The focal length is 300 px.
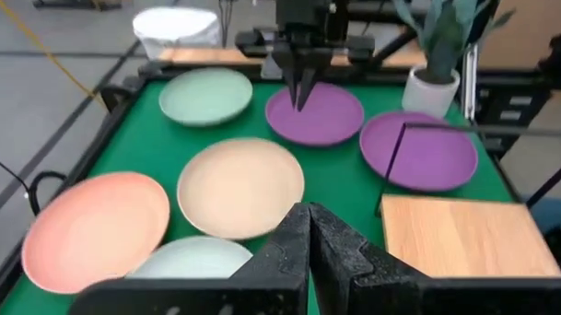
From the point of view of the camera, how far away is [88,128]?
1.92m

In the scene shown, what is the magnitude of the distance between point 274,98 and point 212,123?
0.14m

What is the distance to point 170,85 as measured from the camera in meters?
0.68

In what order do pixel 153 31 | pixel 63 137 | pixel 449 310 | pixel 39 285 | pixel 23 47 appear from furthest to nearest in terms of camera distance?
pixel 23 47, pixel 63 137, pixel 153 31, pixel 39 285, pixel 449 310

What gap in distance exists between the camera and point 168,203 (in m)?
0.46

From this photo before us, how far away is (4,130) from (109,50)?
3.726 feet

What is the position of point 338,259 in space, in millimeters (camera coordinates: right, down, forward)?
(13, 23, 66)

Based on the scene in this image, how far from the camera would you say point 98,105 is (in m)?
2.10

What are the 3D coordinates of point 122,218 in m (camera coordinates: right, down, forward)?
(-0.243, 0.094, 0.456)

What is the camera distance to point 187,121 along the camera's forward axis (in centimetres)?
59.4

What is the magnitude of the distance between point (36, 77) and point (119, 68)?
0.62 metres

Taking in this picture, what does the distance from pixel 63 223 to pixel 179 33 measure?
1.28m

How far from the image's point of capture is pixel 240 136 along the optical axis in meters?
0.59

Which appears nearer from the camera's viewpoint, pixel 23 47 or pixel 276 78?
pixel 276 78

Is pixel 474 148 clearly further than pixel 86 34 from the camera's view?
No

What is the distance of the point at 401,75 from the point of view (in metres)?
0.72

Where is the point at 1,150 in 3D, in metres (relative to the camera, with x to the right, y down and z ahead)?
(-1.692, -0.042, 1.797)

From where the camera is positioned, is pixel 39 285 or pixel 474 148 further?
pixel 474 148

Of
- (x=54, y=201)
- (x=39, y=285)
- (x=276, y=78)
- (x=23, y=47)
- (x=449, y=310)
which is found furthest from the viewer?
(x=23, y=47)

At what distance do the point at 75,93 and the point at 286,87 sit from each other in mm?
2156

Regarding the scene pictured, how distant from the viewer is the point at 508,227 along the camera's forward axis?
38.8 cm

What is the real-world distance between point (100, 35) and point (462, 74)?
330.4 cm

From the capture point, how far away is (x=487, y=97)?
720 millimetres
